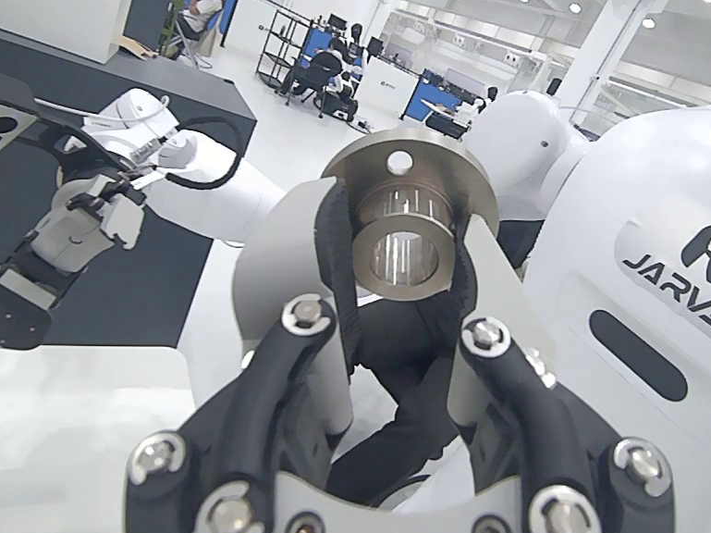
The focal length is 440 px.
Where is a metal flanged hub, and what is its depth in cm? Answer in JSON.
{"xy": [415, 185], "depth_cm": 13.9}
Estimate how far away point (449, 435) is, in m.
1.140
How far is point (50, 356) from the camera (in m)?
0.536
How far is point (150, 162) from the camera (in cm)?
41.1
